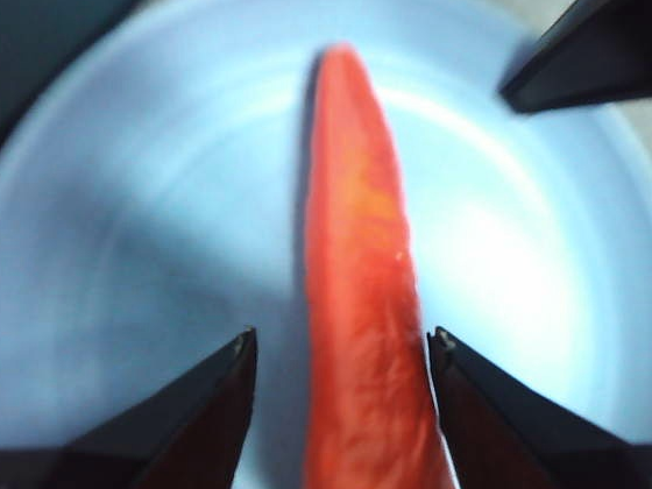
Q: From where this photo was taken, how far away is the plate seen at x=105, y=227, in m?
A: Looks like 0.151 m.
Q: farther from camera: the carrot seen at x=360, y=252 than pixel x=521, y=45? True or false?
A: false
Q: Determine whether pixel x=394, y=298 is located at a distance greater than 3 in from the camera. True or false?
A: true
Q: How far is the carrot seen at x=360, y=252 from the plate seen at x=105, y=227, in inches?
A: They're about 2.8 in apart.
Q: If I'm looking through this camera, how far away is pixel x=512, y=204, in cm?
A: Depth: 19.6 cm.
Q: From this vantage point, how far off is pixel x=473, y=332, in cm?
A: Roughly 18.6 cm.
